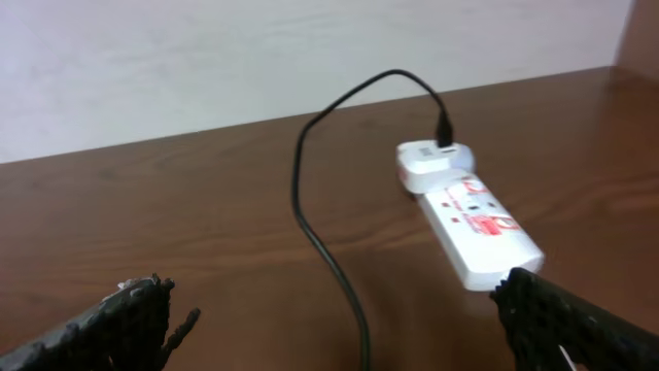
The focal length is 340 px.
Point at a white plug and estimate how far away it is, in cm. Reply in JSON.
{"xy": [488, 245], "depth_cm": 27.0}
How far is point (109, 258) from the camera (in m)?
0.360
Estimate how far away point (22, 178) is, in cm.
55.4
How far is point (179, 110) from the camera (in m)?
0.584
